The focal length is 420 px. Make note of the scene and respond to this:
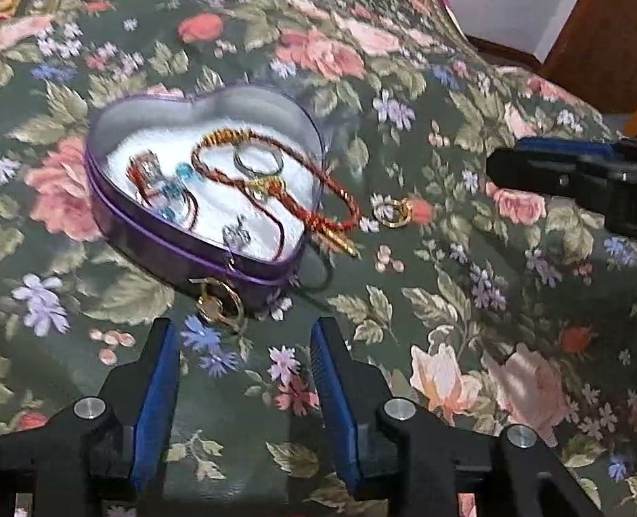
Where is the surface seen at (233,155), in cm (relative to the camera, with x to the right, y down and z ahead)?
(-3.6, -4.3, 17.0)

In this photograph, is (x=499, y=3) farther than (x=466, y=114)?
Yes

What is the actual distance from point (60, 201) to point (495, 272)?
22.1 centimetres

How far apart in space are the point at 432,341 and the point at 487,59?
7.170ft

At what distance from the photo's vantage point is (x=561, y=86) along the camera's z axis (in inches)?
72.71

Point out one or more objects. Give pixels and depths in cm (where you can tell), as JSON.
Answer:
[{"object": "red-and-gold braided bracelet", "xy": [300, 189]}, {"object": "floral bedspread", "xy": [482, 304], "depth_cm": 20.1}, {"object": "purple heart-shaped tin", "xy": [110, 203], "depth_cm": 13.4}, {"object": "small gold ring", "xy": [216, 304]}]

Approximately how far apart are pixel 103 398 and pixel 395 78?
0.797 feet

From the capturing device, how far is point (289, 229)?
0.146m

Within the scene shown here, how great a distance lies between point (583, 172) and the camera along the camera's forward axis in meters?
0.132

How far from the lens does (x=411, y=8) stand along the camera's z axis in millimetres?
649

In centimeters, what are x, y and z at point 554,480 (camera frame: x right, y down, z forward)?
(4.3, 3.9, 5.7)

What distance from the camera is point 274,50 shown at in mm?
225

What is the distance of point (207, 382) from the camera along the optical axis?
13.3 centimetres

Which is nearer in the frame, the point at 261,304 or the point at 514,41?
the point at 261,304

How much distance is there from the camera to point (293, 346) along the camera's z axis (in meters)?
0.155

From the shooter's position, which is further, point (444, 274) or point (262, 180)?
point (444, 274)

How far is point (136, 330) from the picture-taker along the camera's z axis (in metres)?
0.136

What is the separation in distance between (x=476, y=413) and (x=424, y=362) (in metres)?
0.034
